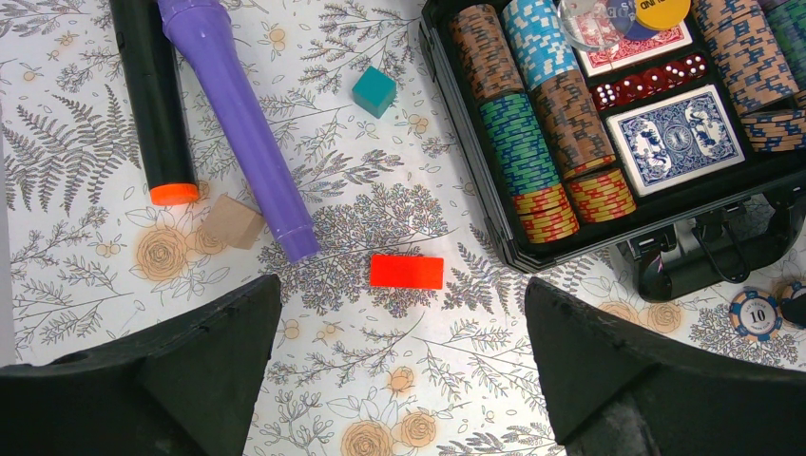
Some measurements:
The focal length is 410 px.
Input: How much distance separates the camera from the teal cube at pixel <374, 89> (metres)?
Output: 0.312
Input: How far off is the red block at pixel <395, 271> from the hand's fingertips (metres)?
Output: 0.158
Input: If the end effector travels 0.3 m straight along where it's pointed, does it stop short of the blue card deck at pixel <673, 135>?
Output: No
Input: Please say whether the teal cube at pixel <374, 89> lies to the right of the robot's hand.
Output: No
Input: hmm, the blue card deck at pixel <673, 135>... left of my hand or right?
Output: right
